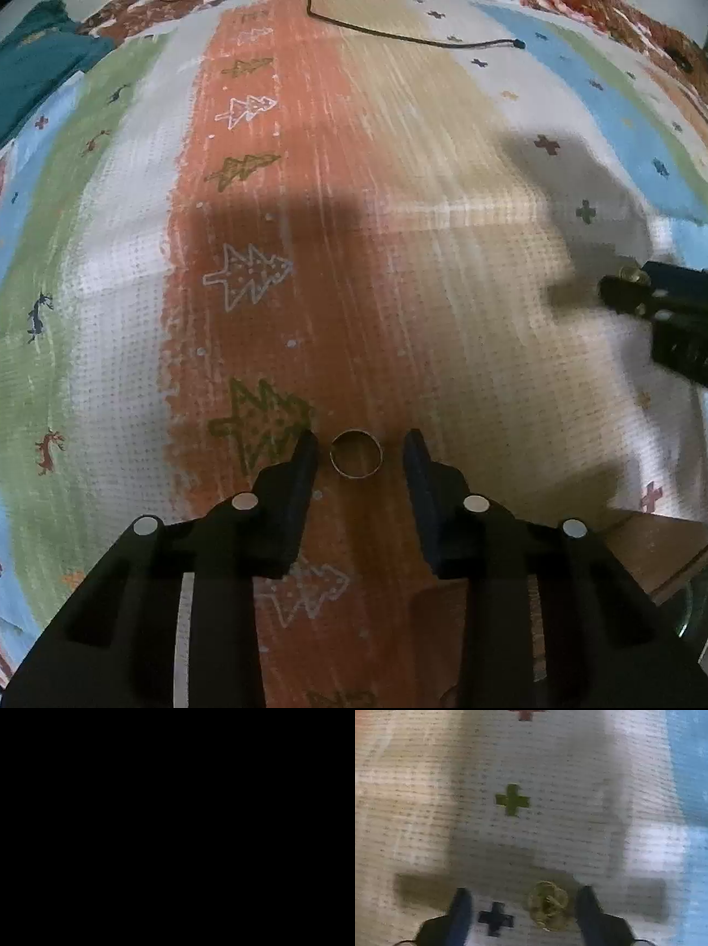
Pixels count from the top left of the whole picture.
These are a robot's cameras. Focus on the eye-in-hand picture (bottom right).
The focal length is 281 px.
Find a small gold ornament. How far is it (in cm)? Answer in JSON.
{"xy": [548, 902], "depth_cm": 11.9}
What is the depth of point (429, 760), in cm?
13.8
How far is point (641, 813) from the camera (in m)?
0.124
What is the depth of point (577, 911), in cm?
10.8
